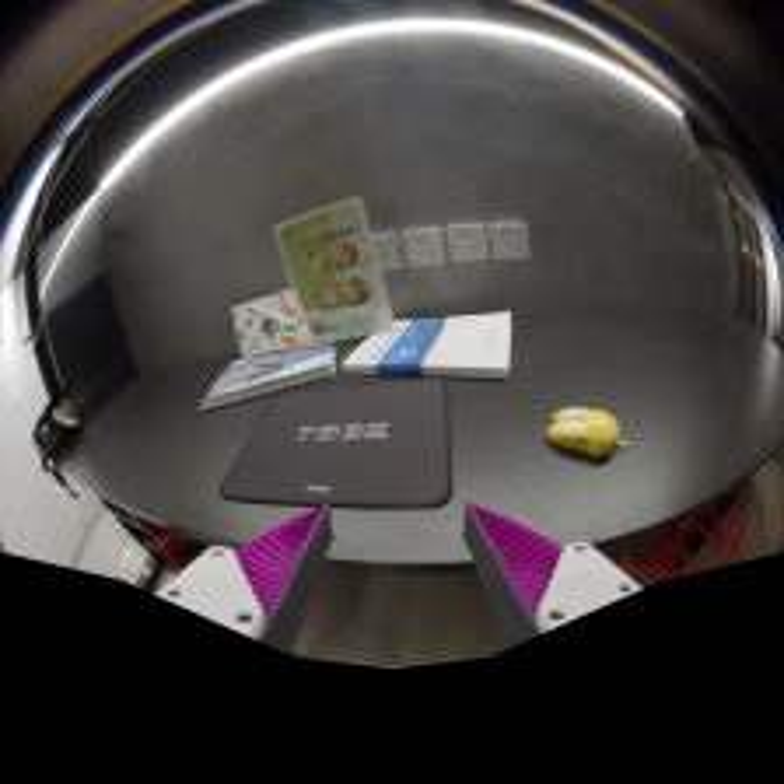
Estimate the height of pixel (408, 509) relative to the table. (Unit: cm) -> approximately 0.0 centimetres
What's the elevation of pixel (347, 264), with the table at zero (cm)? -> approximately 18.3 centimetres
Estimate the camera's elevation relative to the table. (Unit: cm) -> approximately 24.9 centimetres
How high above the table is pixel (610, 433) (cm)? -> approximately 2.9 centimetres
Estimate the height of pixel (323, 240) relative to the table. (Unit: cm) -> approximately 24.9 centimetres
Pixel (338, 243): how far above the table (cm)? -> approximately 23.5 centimetres
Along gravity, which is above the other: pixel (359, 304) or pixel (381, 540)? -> pixel (359, 304)
